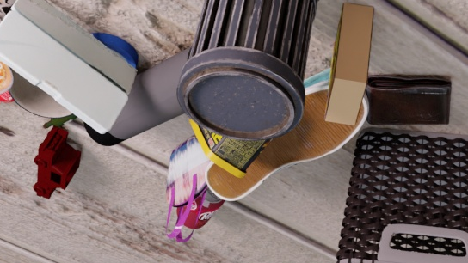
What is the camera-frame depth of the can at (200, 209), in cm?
143.1
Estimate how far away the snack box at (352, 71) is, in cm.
100.8
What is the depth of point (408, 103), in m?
1.115
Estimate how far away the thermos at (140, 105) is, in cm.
117.7
